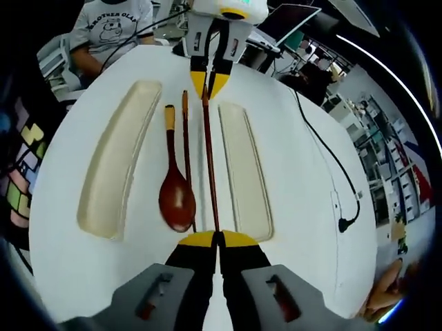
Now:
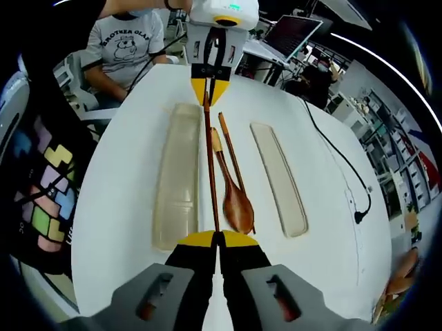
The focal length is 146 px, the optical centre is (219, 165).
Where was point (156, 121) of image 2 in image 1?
[116, 99]
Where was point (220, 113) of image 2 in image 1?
[185, 91]
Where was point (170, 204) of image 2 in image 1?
[105, 184]
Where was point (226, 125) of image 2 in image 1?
[188, 104]
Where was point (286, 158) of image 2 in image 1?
[257, 145]
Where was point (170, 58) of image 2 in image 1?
[160, 41]
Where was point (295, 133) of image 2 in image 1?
[275, 120]
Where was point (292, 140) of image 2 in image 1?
[270, 127]
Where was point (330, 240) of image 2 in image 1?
[303, 250]
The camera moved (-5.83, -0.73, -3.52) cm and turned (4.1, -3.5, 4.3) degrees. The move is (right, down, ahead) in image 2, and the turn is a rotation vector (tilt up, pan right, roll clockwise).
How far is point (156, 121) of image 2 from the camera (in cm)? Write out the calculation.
Same point in image 1: (116, 99)
Lens distortion: too large to triangulate
Depth by eye ≈ 23.4 cm
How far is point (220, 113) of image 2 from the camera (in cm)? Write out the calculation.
Same point in image 1: (185, 91)
Lens distortion: too large to triangulate
Depth by eye ≈ 28.4 cm
